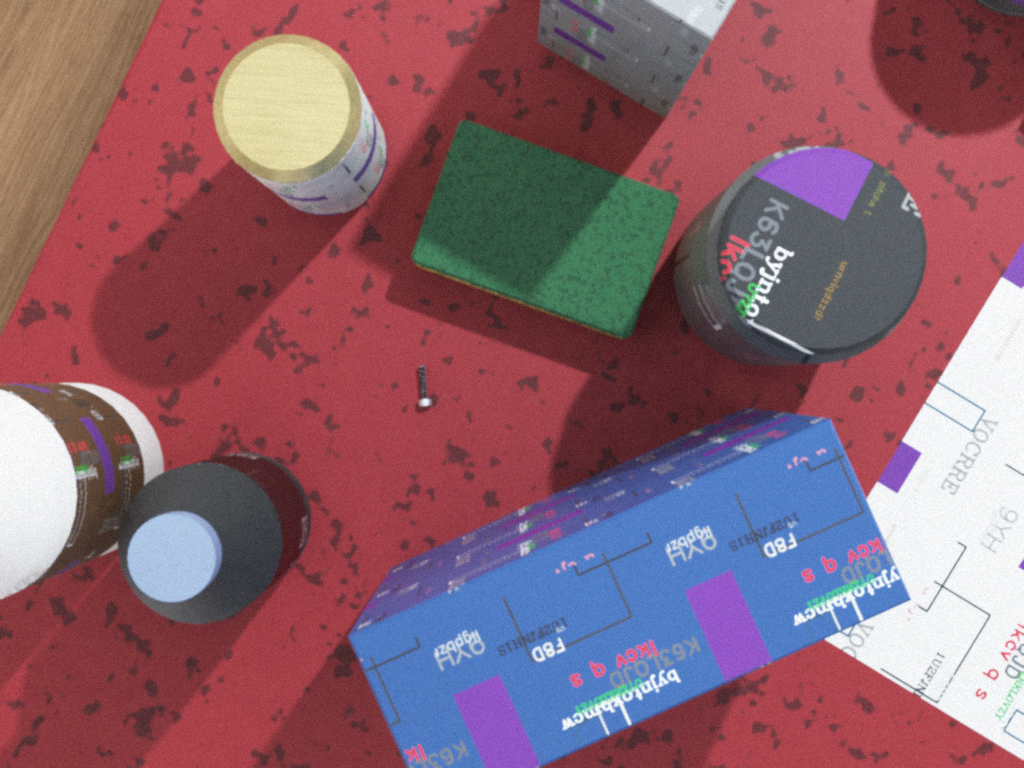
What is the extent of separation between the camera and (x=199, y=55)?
748mm

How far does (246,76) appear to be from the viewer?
0.614 metres

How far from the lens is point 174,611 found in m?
0.629

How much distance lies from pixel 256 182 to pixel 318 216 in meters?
0.031

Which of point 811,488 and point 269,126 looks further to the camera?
point 269,126

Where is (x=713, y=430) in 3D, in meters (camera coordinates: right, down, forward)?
(0.082, 0.019, 0.703)

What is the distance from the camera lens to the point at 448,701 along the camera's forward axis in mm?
548

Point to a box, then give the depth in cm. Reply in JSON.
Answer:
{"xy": [625, 595], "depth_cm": 54.8}

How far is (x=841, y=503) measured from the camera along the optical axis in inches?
21.56

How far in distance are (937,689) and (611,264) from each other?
0.233 m

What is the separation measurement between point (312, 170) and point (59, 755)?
0.299m

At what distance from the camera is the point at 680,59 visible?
2.053ft

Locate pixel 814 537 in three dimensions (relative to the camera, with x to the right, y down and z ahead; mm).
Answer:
(96, 49, 548)

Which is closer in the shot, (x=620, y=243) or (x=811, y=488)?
(x=811, y=488)

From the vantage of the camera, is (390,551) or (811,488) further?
(390,551)

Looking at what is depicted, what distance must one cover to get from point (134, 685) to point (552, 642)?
272mm

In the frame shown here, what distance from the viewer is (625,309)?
0.719 m

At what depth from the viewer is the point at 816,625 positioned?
0.548 metres

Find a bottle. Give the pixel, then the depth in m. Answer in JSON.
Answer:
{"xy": [213, 536], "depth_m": 0.596}
